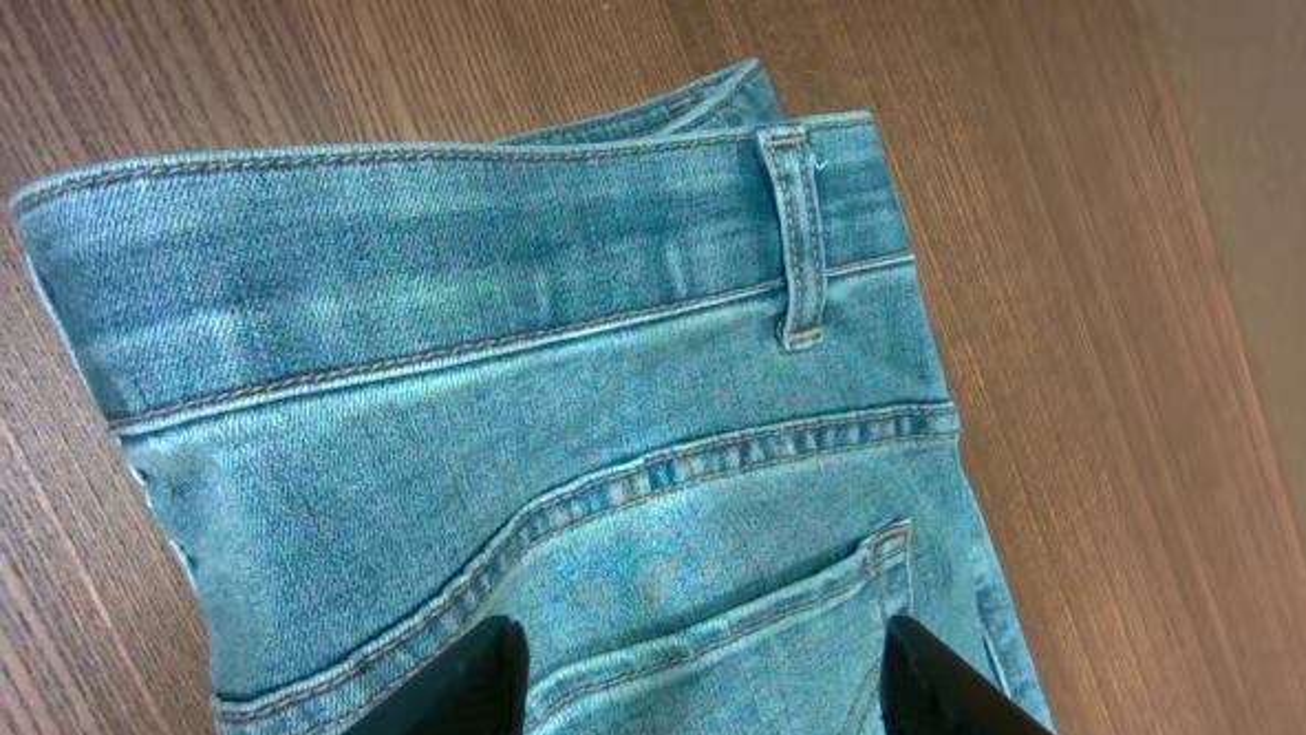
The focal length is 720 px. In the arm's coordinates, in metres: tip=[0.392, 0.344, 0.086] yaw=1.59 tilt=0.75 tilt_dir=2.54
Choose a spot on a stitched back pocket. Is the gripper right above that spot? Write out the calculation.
Stitched back pocket: pixel (729, 707)
Where the gripper would land: (519, 577)
Gap right in the picture ≈ 0.062 m
Gap up in the picture ≈ -0.039 m
Picture right, in the arm's axes = (cos(yaw), sin(yaw)) = (cos(1.59), sin(1.59)) = (-0.019, 1.000)
Picture up, in the arm's axes = (-sin(yaw), cos(yaw)) = (-1.000, -0.019)
Move = gap right · picture right + gap up · picture up = 0.062 · (-0.019, 1.000) + (-0.039) · (-1.000, -0.019) = (0.038, 0.063) m
Target = tip + move = (0.392, 0.344) + (0.038, 0.063) = (0.430, 0.407) m
Length of the move = √(0.038² + 0.063²) = 0.074 m
Lined up (within 0.02 m)? 0.074 ≥ 0.02, so no
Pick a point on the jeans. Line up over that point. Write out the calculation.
Jeans: pixel (517, 376)
Where the gripper would land: (519, 577)
Gap right in the picture ≈ -0.004 m
Gap up in the picture ≈ 0.051 m
Picture right, in the arm's axes = (cos(yaw), sin(yaw)) = (cos(1.59), sin(1.59)) = (-0.019, 1.000)
Picture up, in the arm's axes = (-sin(yaw), cos(yaw)) = (-1.000, -0.019)
Move = gap right · picture right + gap up · picture up = -0.004 · (-0.019, 1.000) + 0.051 · (-1.000, -0.019) = (-0.051, -0.005) m
Target = tip + move = (0.392, 0.344) + (-0.051, -0.005) = (0.341, 0.339) m
Length of the move = √((-0.051)² + (-0.005)²) = 0.051 m
Lined up already (within 0.02 m)? 0.051 ≥ 0.02, so no
